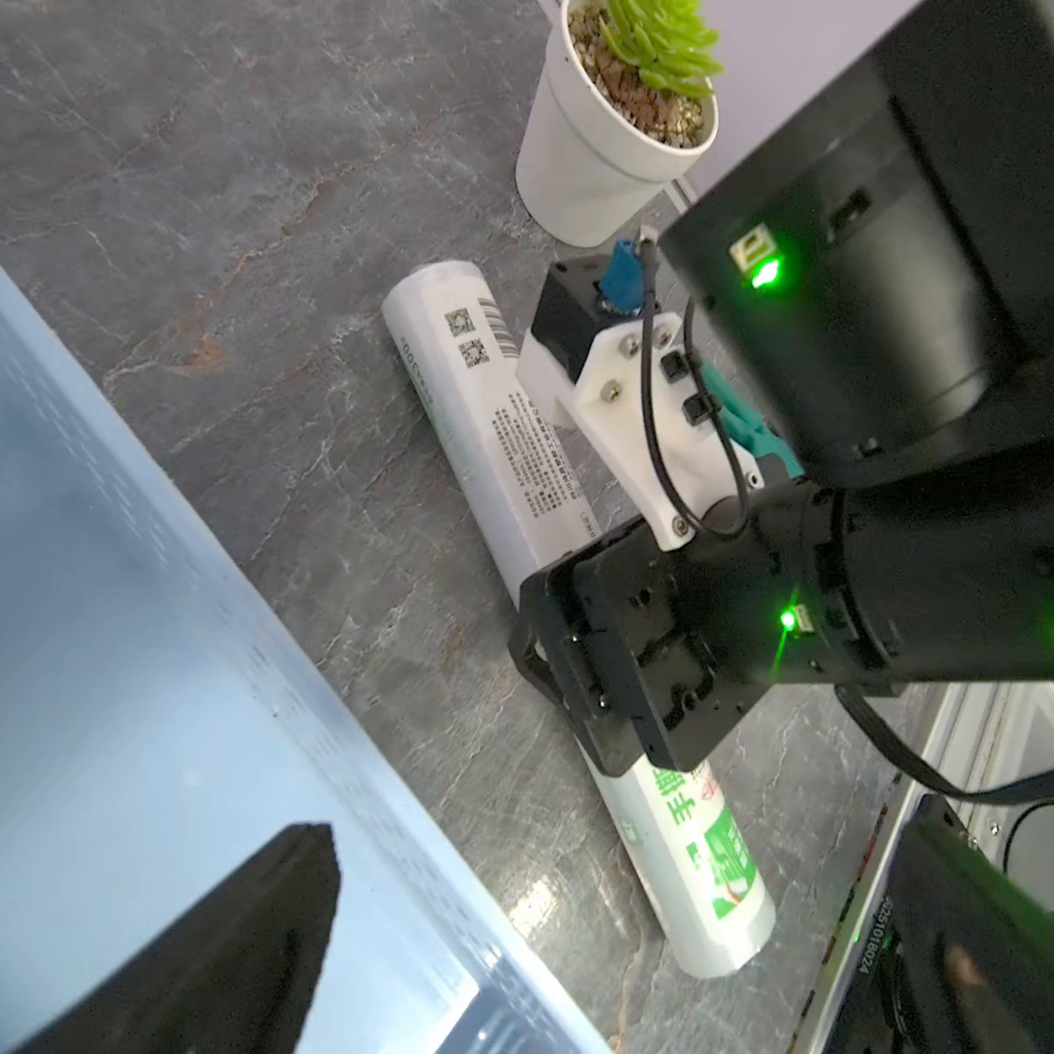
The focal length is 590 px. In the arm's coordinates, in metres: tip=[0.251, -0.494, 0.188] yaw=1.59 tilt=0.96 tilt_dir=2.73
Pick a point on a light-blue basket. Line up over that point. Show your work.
Light-blue basket: at (47, 722)
Going straight down, the gripper lands at: (444, 817)
Error right in the picture: about -0.107 m
Error up in the picture: about 0.025 m
Picture right, in the arm's axes = (cos(yaw), sin(yaw)) = (cos(1.59), sin(1.59)) = (-0.019, 1.000)
Picture up, in the arm's axes = (-sin(yaw), cos(yaw)) = (-1.000, -0.019)
Move = error right * picture right + error up * picture up = -0.107 * (-0.019, 1.000) + 0.025 * (-1.000, -0.019) = (-0.023, -0.107) m
Target = tip + move = (0.251, -0.494) + (-0.023, -0.107) = (0.228, -0.601) m
Distance to move = sqrt((-0.023)^2 + (-0.107)^2) = 0.109 m
Lined up before the move (within 0.02 m)? 0.109 >= 0.02, so no
